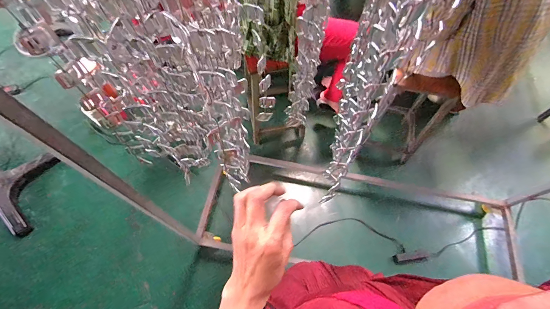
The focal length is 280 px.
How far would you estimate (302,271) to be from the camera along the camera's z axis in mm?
510

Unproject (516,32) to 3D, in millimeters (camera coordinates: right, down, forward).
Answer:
(710, -359, 824)

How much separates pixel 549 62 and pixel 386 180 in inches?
57.84

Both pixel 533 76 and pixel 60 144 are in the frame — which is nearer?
pixel 60 144

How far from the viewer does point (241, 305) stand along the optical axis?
1.039 ft

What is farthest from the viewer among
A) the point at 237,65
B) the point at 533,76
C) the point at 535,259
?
the point at 533,76

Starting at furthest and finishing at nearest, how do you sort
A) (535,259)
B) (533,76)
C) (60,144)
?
(533,76) > (535,259) > (60,144)

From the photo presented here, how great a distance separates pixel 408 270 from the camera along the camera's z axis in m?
1.395

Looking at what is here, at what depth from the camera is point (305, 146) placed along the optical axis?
168.1cm

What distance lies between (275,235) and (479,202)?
1.578 metres

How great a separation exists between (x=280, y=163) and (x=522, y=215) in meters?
1.355

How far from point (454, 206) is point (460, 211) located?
4.3cm

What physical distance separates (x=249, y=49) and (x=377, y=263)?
46.97 inches

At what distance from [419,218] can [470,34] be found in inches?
37.21

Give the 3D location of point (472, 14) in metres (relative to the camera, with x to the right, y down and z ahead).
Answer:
(0.587, -0.416, 0.836)

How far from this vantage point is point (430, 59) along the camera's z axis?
41.08 inches

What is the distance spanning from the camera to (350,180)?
4.912 feet

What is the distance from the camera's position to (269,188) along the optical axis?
12.66 inches

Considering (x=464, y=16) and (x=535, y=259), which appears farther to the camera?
(x=535, y=259)

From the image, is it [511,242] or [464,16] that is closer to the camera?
[464,16]

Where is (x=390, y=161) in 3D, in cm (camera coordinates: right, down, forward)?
(64.5, 3.7, 157.1)

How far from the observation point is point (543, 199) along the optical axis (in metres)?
1.443

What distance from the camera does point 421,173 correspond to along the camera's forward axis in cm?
156.1
